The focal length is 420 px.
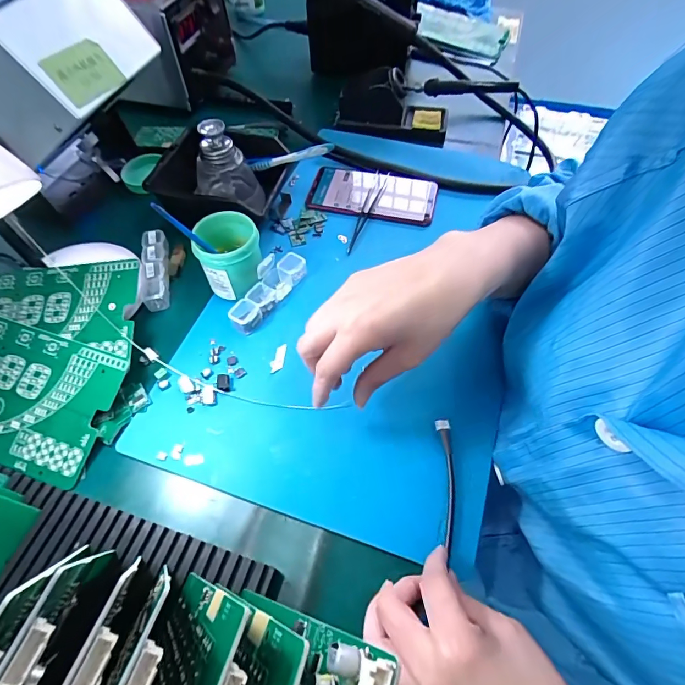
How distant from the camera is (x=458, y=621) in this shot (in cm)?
23.0

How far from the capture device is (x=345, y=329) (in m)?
0.267

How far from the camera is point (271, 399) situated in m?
0.371

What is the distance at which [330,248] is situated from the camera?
0.469 m

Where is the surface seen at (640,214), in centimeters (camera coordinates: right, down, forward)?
(17.0, -7.3, 24.1)

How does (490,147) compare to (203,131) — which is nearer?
(203,131)

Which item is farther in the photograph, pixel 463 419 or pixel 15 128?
pixel 15 128

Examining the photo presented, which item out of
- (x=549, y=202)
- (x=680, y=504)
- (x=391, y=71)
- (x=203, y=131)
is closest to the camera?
(x=680, y=504)

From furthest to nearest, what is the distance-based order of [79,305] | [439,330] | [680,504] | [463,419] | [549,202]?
[79,305] > [463,419] > [549,202] > [439,330] > [680,504]

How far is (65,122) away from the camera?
375 mm

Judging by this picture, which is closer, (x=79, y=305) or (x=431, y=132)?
(x=79, y=305)

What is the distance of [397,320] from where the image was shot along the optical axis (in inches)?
10.44

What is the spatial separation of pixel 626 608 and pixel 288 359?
291 millimetres

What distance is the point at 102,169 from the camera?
569 mm

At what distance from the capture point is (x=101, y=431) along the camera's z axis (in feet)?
1.175

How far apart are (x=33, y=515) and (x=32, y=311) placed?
18.9cm

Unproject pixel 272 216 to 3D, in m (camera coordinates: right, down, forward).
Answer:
(-0.082, -0.148, 0.495)

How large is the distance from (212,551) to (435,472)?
175mm

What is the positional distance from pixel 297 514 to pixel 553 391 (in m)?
0.204

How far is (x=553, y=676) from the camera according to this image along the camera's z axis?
0.230 meters

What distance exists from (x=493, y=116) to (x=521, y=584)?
2.052 feet

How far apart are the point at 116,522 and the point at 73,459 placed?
7.5 centimetres

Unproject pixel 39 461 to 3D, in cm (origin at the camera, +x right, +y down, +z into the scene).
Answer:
(-24.8, 9.7, 34.5)
